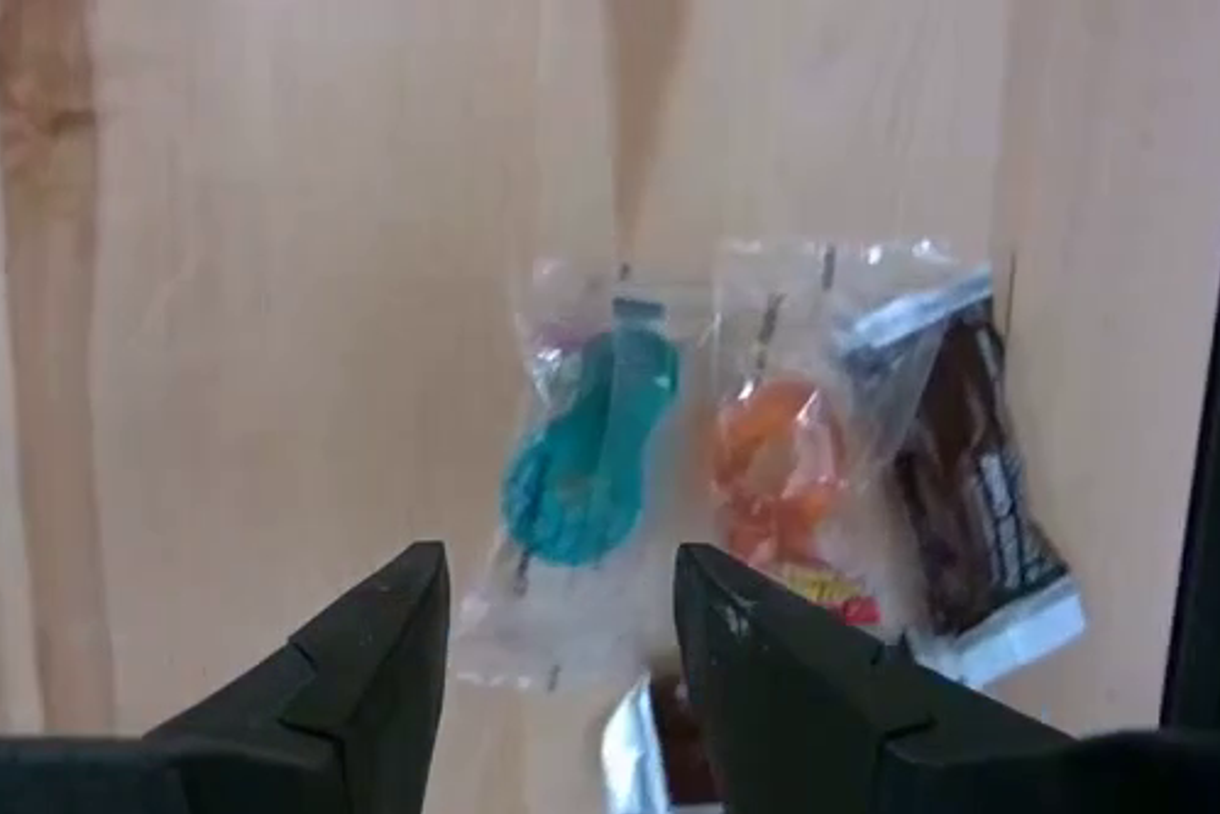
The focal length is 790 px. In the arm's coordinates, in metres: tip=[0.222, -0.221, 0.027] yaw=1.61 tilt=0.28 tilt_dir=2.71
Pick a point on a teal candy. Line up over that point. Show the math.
Teal candy: at (585, 453)
Where the gripper would land: (531, 532)
Offset right in the image ≈ 0.010 m
Offset up in the image ≈ 0.015 m
Image right, in the arm's axes = (cos(yaw), sin(yaw)) = (cos(1.61), sin(1.61)) = (-0.039, 0.999)
Image up, in the arm's axes = (-sin(yaw), cos(yaw)) = (-0.999, -0.039)
Move = offset right × image right + offset up × image up = 0.010 × (-0.039, 0.999) + 0.015 × (-0.999, -0.039) = (-0.015, 0.009) m
Target = tip + move = (0.222, -0.221) + (-0.015, 0.009) = (0.207, -0.212) m
Distance to move = √((-0.015)² + 0.009²) = 0.017 m
Lined up before moving (within 0.02 m)? 0.017 < 0.02, so yes
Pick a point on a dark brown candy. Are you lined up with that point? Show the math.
Dark brown candy: at (971, 490)
Where the gripper would land: (531, 532)
Offset right in the image ≈ 0.082 m
Offset up in the image ≈ 0.007 m
Image right, in the arm's axes = (cos(yaw), sin(yaw)) = (cos(1.61), sin(1.61)) = (-0.039, 0.999)
Image up, in the arm's axes = (-sin(yaw), cos(yaw)) = (-0.999, -0.039)
Move = offset right × image right + offset up × image up = 0.082 × (-0.039, 0.999) + 0.007 × (-0.999, -0.039) = (-0.010, 0.082) m
Target = tip + move = (0.222, -0.221) + (-0.010, 0.082) = (0.212, -0.139) m
Distance to move = √((-0.010)² + 0.082²) = 0.083 m
Lined up (within 0.02 m)? 0.083 ≥ 0.02, so no
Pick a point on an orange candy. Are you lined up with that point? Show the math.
Orange candy: at (783, 480)
Where the gripper would land: (531, 532)
Offset right in the image ≈ 0.046 m
Offset up in the image ≈ 0.009 m
Image right, in the arm's axes = (cos(yaw), sin(yaw)) = (cos(1.61), sin(1.61)) = (-0.039, 0.999)
Image up, in the arm's axes = (-sin(yaw), cos(yaw)) = (-0.999, -0.039)
Move = offset right × image right + offset up × image up = 0.046 × (-0.039, 0.999) + 0.009 × (-0.999, -0.039) = (-0.011, 0.046) m
Target = tip + move = (0.222, -0.221) + (-0.011, 0.046) = (0.211, -0.175) m
Distance to move = √((-0.011)² + 0.046²) = 0.047 m
Lined up (within 0.02 m)? 0.047 ≥ 0.02, so no
